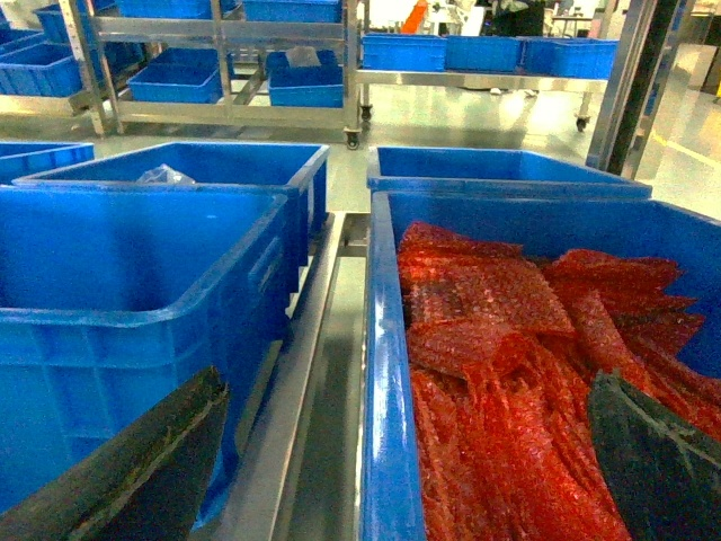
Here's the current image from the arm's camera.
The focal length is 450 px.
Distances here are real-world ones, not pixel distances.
(1) How far is point column 450, row 240 away from point column 625, row 229?
Solution: 9.1 inches
(2) Of point column 625, row 229 and point column 507, row 382, which has the smaller depth?
Solution: point column 507, row 382
(3) Which is at less depth: point column 666, row 274 or point column 266, row 443?
Solution: point column 266, row 443
(4) How far back from the lens is point column 136, row 397?
Solution: 9.9 inches
(5) I'd like the distance from the camera to point column 450, row 240.
Solution: 19.8 inches
(6) Distance of point column 594, row 395 from the lens?
Solution: 3.9 inches
